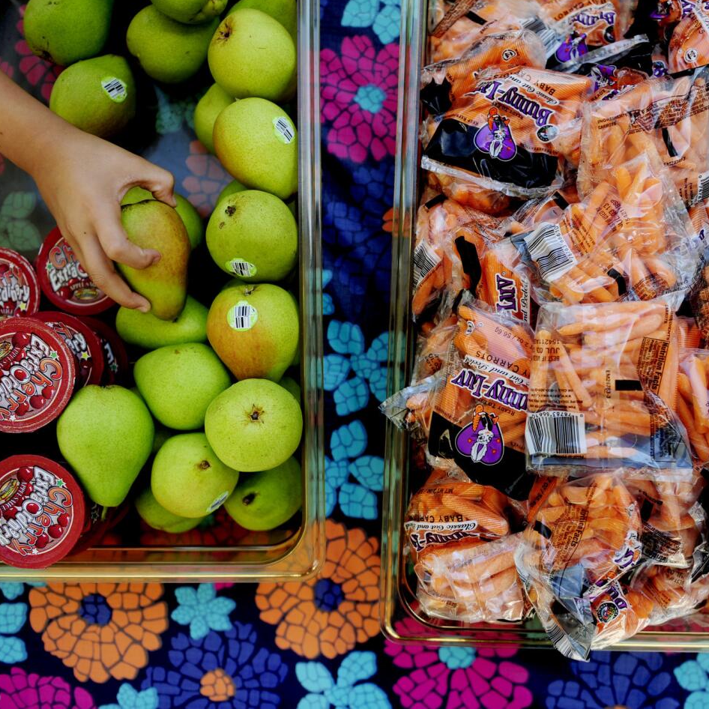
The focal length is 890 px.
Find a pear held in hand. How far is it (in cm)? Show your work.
Location: (170, 263)
Edges: (148, 201), (170, 319)
Apparent span = √((170 - 148)² + (319 - 201)²) = 120 px
True span ≈ 8.0 cm
Depth = focal length × true span / apparent span = 890 × 8.0 / 120 = 59.3 cm
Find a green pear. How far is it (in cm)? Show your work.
Location: (106, 441)
Edges: (102, 386), (109, 506)
Apparent span = √((109 - 102)² + (506 - 386)²) = 120 px
True span ≈ 8.0 cm
Depth = focal length × true span / apparent span = 890 × 8.0 / 120 = 59.3 cm
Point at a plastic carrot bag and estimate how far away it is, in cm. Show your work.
Location: (484, 399)
Edges: (484, 304), (484, 483)
Apparent span = 483 - 304 = 179 px
True span ≈ 11.1 cm
Depth = focal length × true span / apparent span = 890 × 11.1 / 179 = 55.2 cm
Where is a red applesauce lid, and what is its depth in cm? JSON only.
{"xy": [16, 375], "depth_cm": 58.0}
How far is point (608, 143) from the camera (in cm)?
57.3
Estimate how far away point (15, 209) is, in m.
0.708
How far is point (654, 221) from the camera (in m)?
0.560
